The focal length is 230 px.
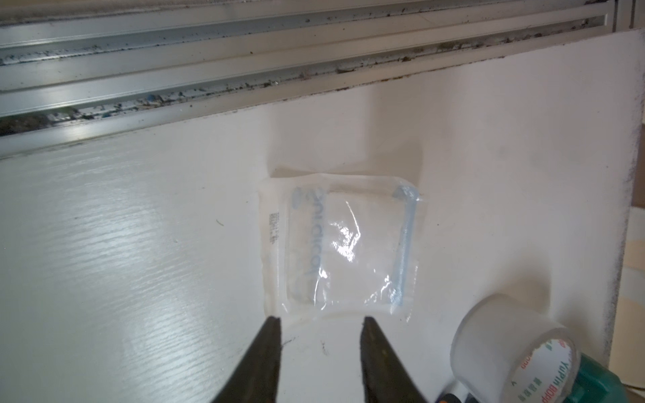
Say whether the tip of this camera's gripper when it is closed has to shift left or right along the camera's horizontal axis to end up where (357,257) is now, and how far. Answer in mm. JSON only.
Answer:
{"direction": "right", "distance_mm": 26}

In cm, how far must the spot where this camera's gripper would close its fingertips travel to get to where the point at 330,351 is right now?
9.7

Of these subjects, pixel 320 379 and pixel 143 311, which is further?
pixel 320 379

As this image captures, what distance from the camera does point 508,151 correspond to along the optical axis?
0.633ft

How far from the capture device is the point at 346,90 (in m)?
0.147

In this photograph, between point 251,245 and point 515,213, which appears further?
point 515,213

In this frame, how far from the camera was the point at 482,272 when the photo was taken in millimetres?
209

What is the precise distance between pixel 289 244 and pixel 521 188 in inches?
8.44

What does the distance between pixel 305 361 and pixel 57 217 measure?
168 mm

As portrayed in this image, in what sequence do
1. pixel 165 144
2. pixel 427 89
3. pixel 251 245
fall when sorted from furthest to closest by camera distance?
pixel 427 89 → pixel 251 245 → pixel 165 144

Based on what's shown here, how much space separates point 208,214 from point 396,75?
0.494ft

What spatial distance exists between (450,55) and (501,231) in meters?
0.151

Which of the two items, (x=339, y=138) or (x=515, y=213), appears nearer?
(x=339, y=138)

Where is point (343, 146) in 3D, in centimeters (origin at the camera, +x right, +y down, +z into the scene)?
(1.5, -3.4, 15.0)

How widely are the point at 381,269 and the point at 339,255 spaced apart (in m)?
0.038

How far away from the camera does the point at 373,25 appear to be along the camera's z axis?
159 mm

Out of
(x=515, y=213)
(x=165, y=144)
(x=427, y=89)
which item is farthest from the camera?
(x=515, y=213)

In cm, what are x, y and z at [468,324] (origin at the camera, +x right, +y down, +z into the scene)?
(13.5, 10.7, 20.7)

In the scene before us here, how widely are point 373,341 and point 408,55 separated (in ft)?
0.567

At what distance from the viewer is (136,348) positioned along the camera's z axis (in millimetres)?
132

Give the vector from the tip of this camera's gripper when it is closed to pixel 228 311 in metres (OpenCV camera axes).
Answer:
(-0.060, 0.016, 0.049)

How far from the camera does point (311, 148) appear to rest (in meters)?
0.144

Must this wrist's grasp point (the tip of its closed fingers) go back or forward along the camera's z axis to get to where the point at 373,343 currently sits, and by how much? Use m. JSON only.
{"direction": "back", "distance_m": 0.018}

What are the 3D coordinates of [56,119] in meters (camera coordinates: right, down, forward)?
(-0.137, -0.039, 0.116)

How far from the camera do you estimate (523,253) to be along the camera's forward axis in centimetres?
22.1

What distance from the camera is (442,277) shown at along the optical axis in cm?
19.5

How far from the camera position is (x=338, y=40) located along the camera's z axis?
15.4 centimetres
